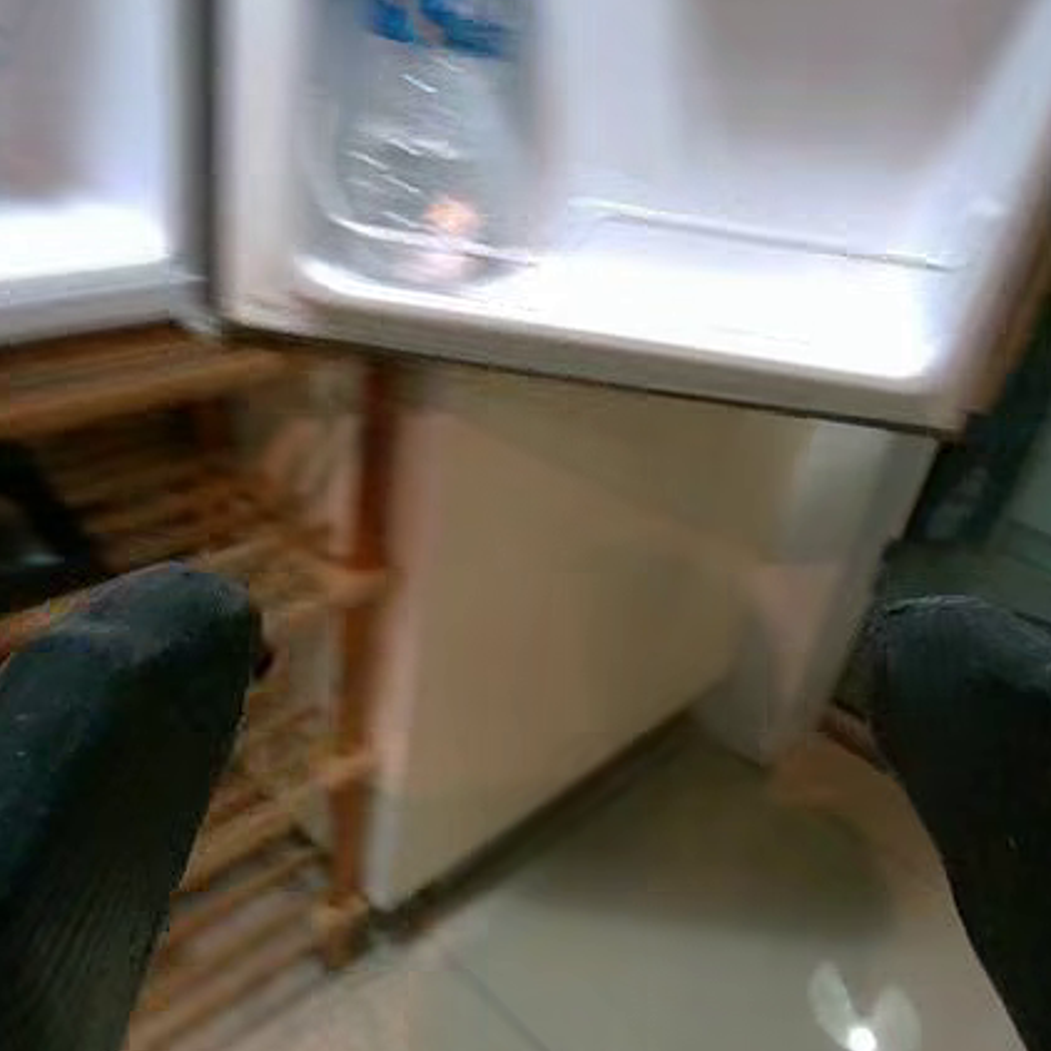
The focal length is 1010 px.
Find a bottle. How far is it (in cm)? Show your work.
Pixel: (429, 148)
Endpoints: (347, 110), (506, 110)
Span in the image = 506 - 347 = 159 px
Actual span: about 6.9 cm
Distance = focal length * actual span / span in the image = 1010 * 6.9 / 159 = 43.8 cm
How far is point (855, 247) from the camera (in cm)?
47.9
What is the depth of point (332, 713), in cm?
79.7
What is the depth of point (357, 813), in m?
0.84
